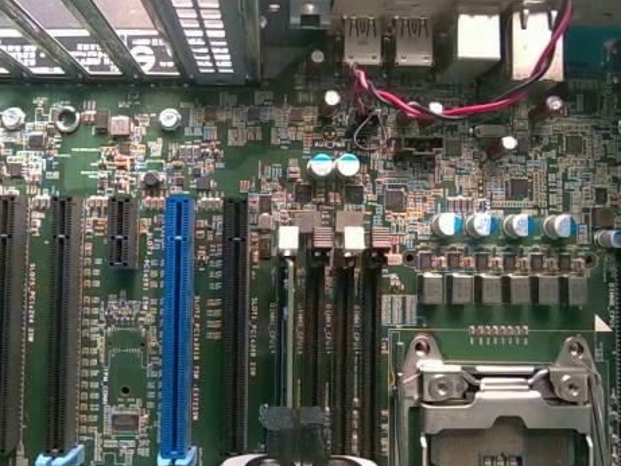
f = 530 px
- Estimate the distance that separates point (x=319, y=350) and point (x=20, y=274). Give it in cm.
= 11.1
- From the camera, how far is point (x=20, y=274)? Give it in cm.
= 18.2
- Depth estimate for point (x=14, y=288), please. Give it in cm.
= 17.8
